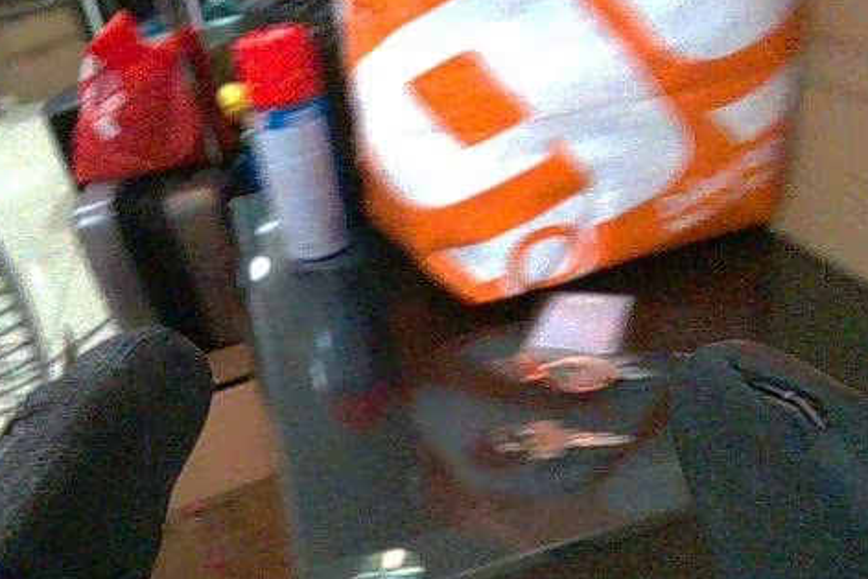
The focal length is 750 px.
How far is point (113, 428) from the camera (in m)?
0.08
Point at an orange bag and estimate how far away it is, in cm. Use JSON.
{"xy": [575, 41], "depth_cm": 45.0}
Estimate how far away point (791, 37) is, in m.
0.48
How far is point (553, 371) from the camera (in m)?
0.46
